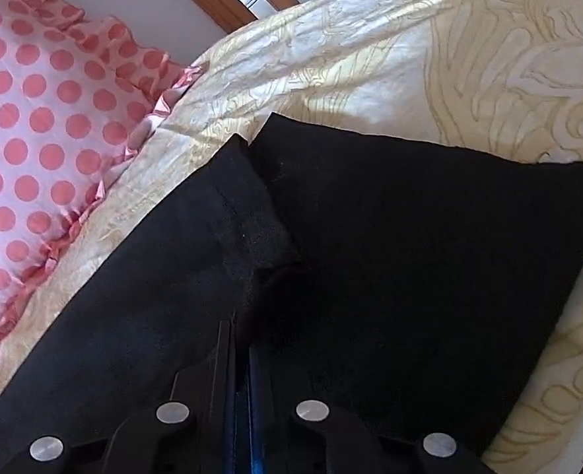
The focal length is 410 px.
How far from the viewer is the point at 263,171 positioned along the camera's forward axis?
212mm

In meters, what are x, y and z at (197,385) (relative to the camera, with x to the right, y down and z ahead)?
(-0.021, 0.034, 0.088)

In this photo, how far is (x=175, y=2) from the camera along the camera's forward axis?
658 mm

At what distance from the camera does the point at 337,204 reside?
16.3cm

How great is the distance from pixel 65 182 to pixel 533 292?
19.44 inches

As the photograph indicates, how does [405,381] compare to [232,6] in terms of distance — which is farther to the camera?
[232,6]

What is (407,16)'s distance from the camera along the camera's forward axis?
0.760 feet

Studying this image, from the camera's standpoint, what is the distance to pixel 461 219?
0.404 ft

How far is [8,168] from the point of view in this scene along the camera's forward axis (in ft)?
1.32

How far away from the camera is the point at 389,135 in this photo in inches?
7.06

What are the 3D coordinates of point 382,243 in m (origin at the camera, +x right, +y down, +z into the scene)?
(0.031, 0.002, 0.138)

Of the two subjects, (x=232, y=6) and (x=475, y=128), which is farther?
(x=232, y=6)

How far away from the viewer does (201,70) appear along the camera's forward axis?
0.48m

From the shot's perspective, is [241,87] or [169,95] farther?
[169,95]

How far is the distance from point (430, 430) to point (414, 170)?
0.09 m

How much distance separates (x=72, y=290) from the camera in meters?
0.34

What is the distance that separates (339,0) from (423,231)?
0.28m

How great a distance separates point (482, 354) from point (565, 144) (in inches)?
3.10

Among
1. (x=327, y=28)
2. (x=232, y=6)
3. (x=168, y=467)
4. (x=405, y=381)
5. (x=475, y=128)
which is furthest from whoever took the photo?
(x=232, y=6)

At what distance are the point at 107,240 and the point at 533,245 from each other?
0.34 metres

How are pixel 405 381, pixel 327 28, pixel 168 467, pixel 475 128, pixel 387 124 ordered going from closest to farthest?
pixel 168 467 → pixel 405 381 → pixel 475 128 → pixel 387 124 → pixel 327 28

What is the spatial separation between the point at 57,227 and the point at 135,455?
1.564 ft

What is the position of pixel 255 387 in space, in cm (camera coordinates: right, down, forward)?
(-0.8, 3.5, 8.9)
